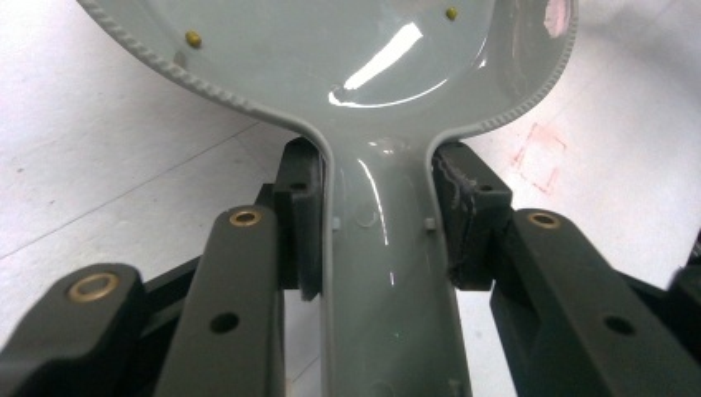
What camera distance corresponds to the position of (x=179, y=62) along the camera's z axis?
0.319 feet

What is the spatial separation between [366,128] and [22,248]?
12.0 cm

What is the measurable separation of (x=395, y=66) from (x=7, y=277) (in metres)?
0.15

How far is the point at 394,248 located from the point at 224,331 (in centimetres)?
4.5

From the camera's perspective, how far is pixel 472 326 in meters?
0.15

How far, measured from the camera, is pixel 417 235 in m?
0.09

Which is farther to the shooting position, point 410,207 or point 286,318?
point 286,318

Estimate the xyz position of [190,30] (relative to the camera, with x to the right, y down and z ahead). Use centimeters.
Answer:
(-5.0, -5.2, 11.1)

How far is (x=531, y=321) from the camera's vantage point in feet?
0.22

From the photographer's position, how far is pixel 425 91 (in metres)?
0.14

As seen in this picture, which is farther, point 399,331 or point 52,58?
point 52,58

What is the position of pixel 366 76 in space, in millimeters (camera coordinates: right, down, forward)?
(6, -44, 131)

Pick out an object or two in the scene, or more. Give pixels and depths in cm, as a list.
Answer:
- dustpan handle (384,273): 8.5 cm

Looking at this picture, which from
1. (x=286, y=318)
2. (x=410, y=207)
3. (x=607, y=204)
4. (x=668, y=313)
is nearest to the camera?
(x=668, y=313)

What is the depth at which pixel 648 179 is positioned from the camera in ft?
0.74

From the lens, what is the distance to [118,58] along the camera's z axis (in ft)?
0.52

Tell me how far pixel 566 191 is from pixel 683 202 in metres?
0.09

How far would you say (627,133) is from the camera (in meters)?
0.24
